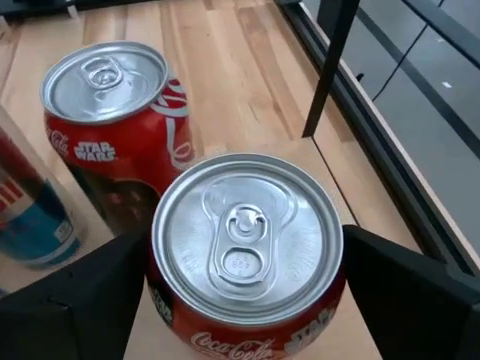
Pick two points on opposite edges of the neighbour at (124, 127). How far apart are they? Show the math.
Actual size: about 6.1 cm
Edges: (68, 166), (182, 87)
Apparent size = sqrt((182 - 68)^2 + (166 - 87)^2) = 139 px
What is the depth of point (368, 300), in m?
0.090
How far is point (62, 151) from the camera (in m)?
0.136
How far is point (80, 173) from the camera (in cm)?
14.3
